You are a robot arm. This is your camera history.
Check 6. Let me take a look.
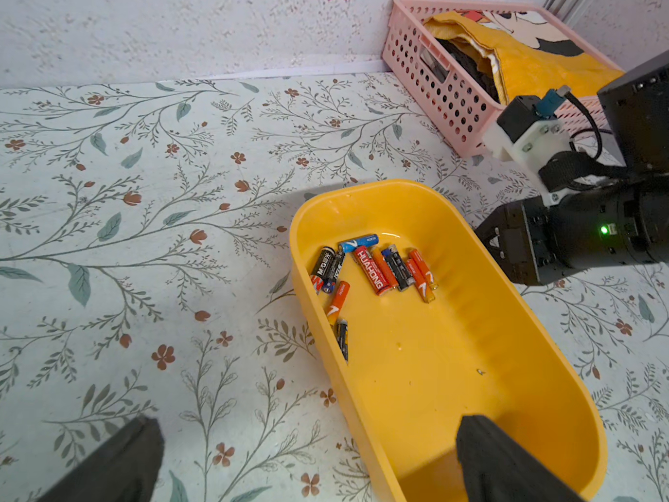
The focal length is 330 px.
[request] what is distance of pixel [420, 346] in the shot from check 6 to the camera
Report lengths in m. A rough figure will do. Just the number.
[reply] 0.29
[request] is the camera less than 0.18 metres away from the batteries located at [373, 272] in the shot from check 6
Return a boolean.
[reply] False
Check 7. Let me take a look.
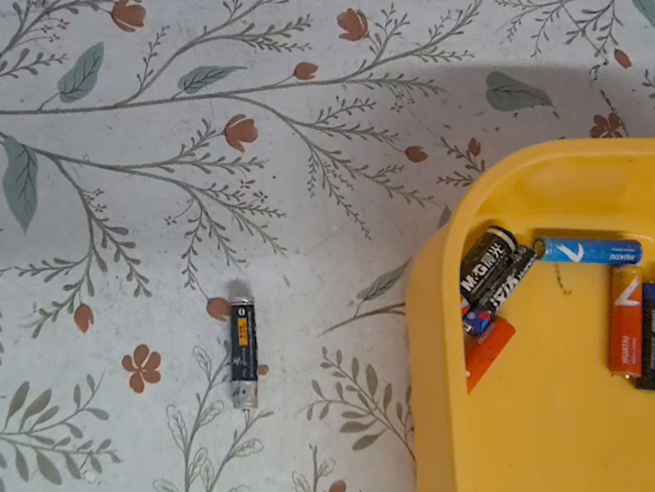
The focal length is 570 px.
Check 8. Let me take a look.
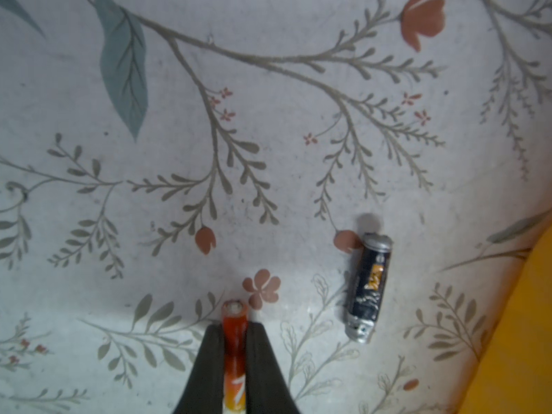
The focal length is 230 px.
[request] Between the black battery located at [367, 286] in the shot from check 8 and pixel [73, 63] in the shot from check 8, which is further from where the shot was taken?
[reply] black battery located at [367, 286] in the shot from check 8
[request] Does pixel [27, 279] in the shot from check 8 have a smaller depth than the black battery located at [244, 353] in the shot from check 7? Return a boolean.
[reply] True
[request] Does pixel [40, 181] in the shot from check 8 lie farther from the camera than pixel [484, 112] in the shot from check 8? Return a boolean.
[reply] False
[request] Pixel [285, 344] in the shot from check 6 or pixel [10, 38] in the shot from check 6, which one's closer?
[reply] pixel [285, 344] in the shot from check 6
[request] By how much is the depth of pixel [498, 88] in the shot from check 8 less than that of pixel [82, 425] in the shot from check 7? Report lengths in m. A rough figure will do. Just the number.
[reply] 0.12
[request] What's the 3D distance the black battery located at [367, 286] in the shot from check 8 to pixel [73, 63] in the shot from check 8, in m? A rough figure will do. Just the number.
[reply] 0.13
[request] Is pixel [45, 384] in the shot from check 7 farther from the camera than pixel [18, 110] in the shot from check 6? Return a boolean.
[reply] False
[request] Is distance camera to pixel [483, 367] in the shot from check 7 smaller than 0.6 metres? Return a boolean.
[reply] True
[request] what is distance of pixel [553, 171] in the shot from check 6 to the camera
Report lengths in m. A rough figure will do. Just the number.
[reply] 0.27
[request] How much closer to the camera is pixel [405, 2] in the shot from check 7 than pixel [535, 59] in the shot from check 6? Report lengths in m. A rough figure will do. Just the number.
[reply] 0.15
